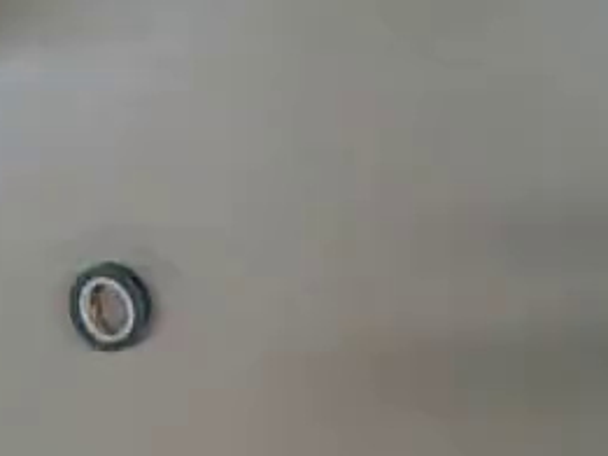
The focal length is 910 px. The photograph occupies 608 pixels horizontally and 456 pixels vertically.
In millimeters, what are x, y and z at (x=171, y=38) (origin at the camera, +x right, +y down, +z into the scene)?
(-83, -118, 560)

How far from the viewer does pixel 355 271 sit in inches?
22.69

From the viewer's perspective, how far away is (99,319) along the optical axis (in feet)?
1.864

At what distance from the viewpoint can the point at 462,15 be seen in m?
0.559

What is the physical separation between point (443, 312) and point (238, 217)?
0.469 ft

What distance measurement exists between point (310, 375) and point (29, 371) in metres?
0.186

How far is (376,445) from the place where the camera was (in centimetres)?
59.0

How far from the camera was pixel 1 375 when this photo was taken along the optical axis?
1.918 feet

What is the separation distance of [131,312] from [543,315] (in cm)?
25.9

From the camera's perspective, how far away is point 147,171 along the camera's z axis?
0.569 metres

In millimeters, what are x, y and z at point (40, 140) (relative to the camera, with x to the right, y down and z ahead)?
(-168, -56, 568)

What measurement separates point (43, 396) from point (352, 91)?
0.928ft

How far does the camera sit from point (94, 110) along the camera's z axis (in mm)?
565

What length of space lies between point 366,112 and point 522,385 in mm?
200

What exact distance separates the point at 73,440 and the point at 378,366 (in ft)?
0.683

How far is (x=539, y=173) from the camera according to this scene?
1.871 feet

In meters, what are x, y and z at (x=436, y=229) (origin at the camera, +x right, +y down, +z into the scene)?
(0.082, 0.001, 0.574)

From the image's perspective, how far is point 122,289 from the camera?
56.0 cm
